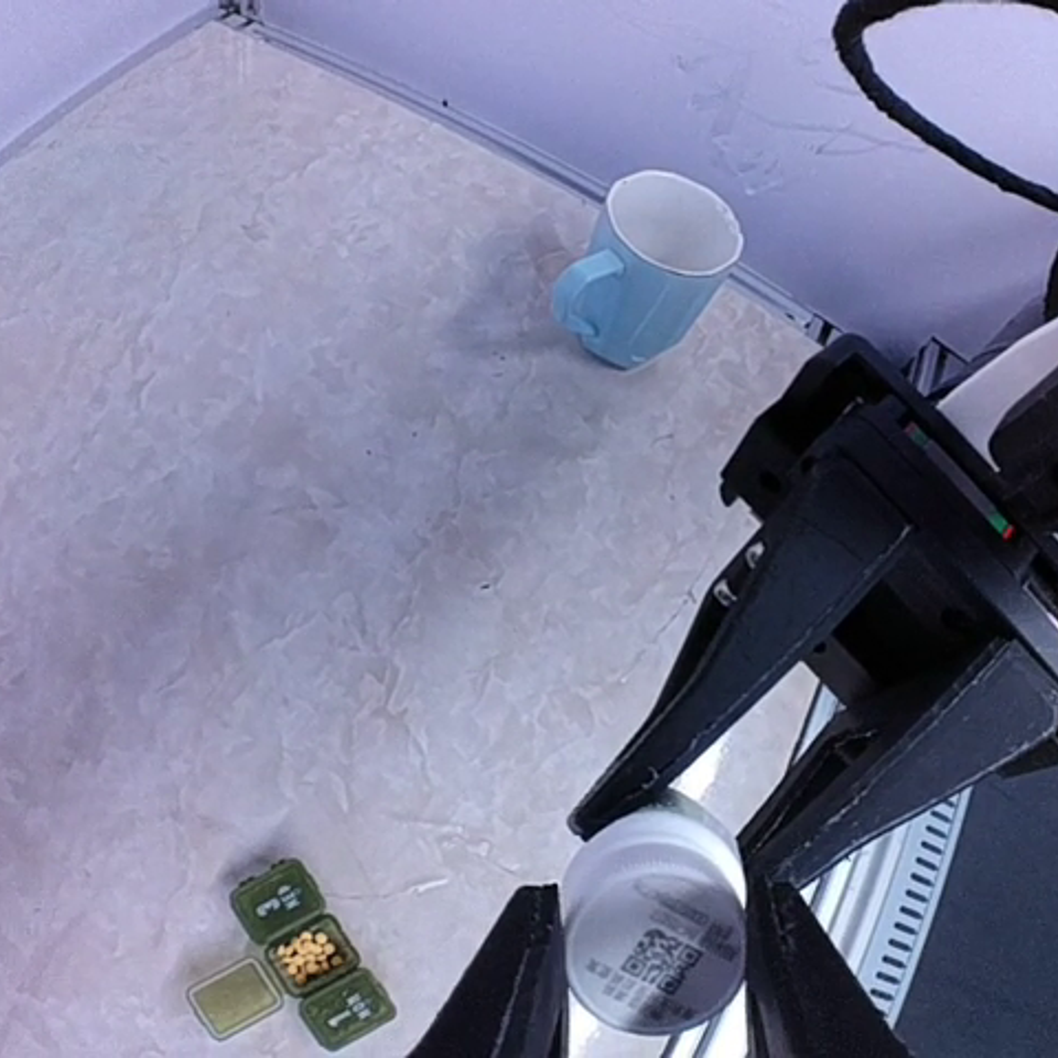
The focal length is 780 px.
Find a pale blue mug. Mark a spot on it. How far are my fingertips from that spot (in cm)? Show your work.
Where the fingertips would meet: at (653, 915), depth ≈ 9.4 cm
Pale blue mug: at (605, 292), depth ≈ 42.2 cm
Ahead = object depth - fingertip depth = 42.2 - 9.4 = 32.8 cm
Right of the fingertips ≈ -2.3 cm
Down from the fingertips ≈ -18.4 cm
Straight-line distance = sqrt(ahead^2 + right^2 + down^2) = sqrt(32.8^2 + (-2.3)^2 + (-18.4)^2) = 37.7 cm
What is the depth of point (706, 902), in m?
0.091
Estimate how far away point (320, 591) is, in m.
0.385
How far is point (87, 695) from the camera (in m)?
0.319
